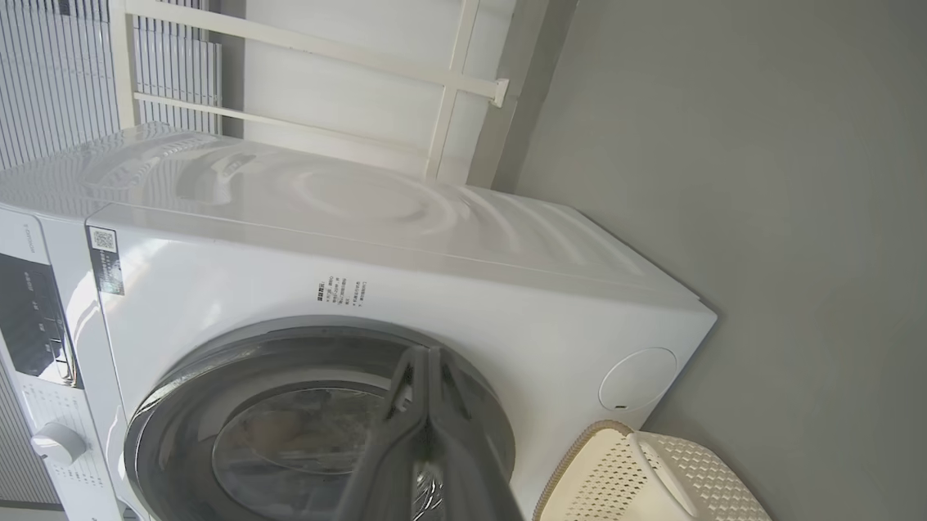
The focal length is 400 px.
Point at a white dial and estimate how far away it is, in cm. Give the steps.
Pixel: (59, 444)
Opposite edges: (42, 428), (73, 460)
Apparent span = √((73 - 42)² + (460 - 428)²) = 45 px
Real span ≈ 5.1 cm
Distance from the camera = focal length × real span / apparent span = 400 × 5.1 / 45 = 45.3 cm
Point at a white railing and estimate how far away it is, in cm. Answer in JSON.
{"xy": [120, 21], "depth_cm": 84.0}
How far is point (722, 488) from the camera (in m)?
0.39
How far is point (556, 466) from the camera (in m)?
0.56
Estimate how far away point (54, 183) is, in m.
0.37
